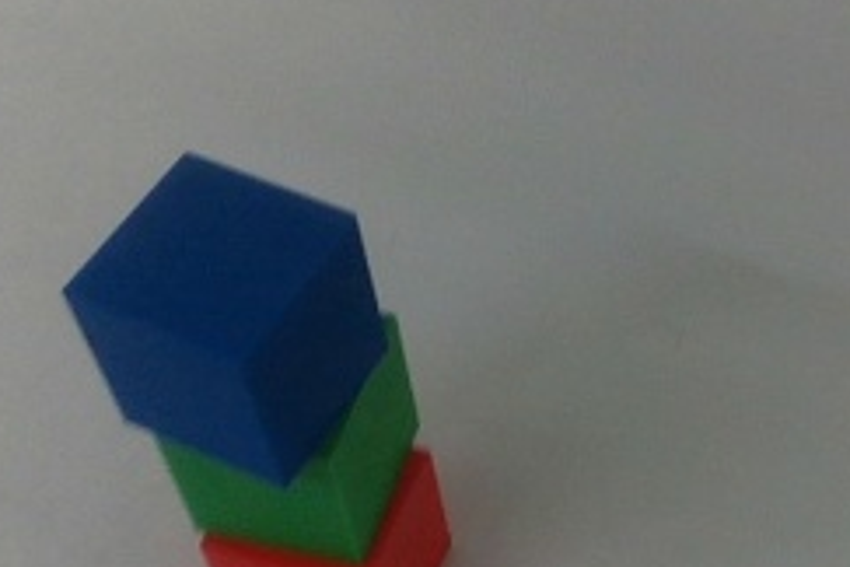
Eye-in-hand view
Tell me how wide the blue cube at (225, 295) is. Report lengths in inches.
2.8 in
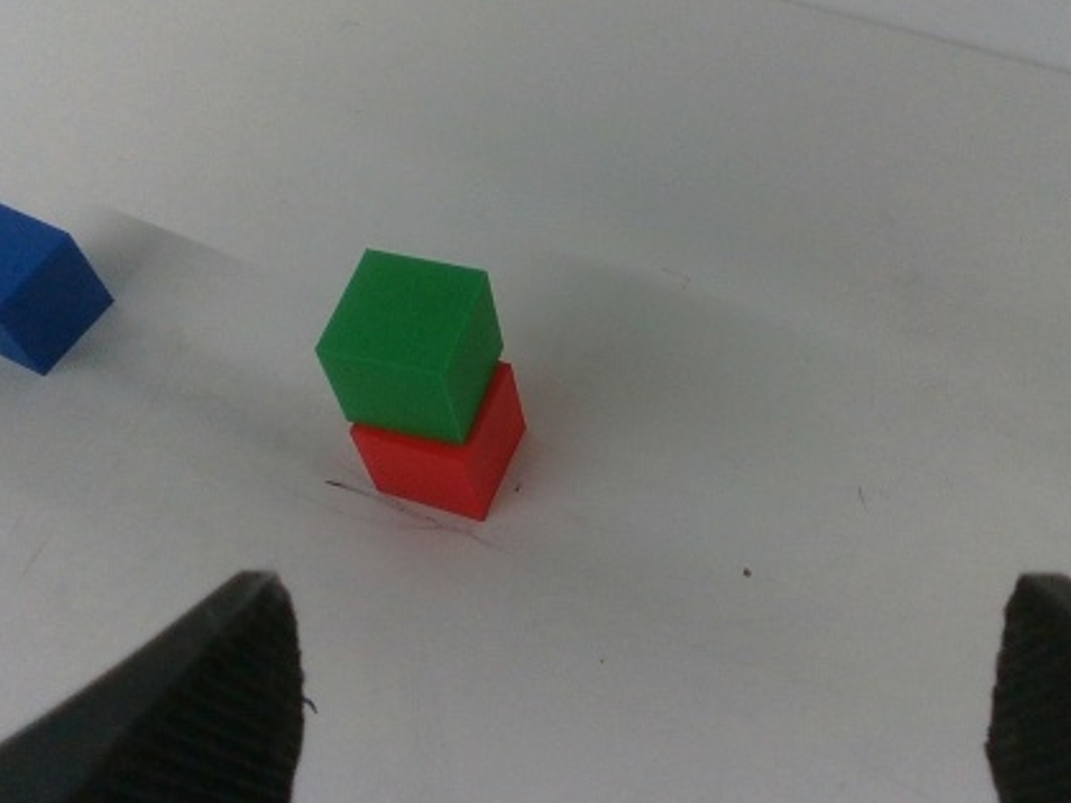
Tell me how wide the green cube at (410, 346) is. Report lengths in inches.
2.5 in
